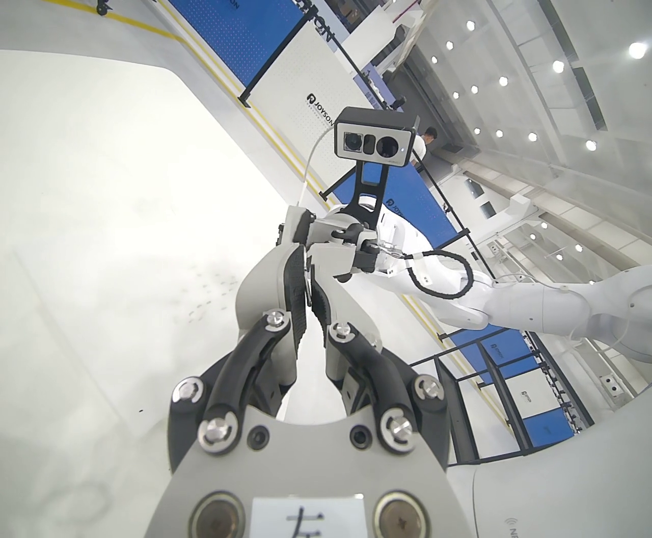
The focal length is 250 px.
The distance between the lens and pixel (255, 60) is 2.52 metres.
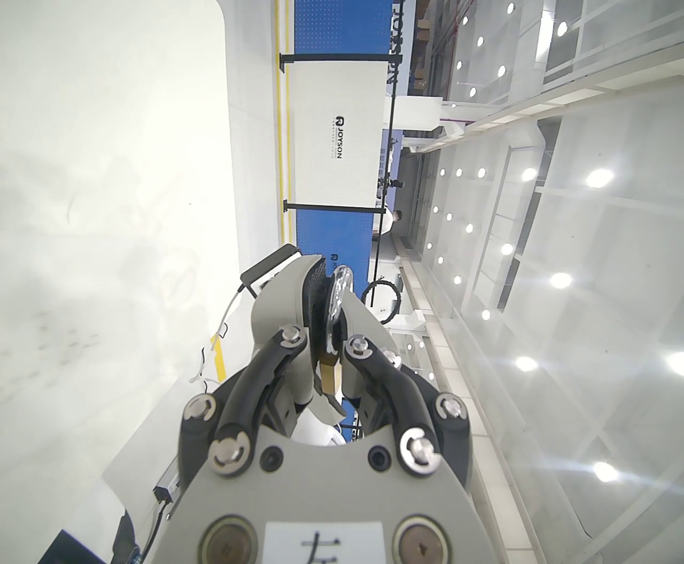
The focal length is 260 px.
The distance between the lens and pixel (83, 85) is 0.21 metres.
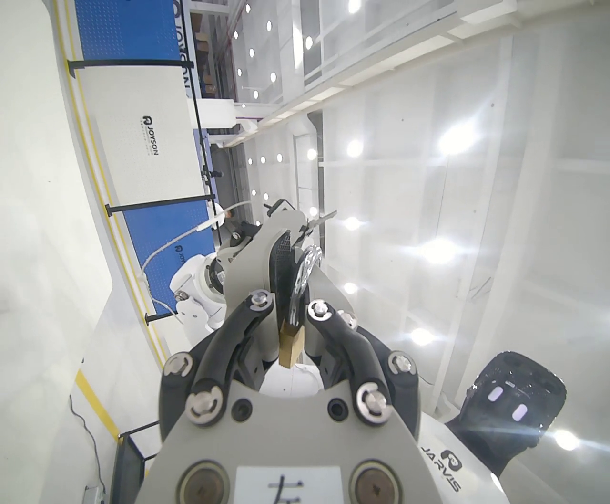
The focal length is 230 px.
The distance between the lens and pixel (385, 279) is 9.32 metres.
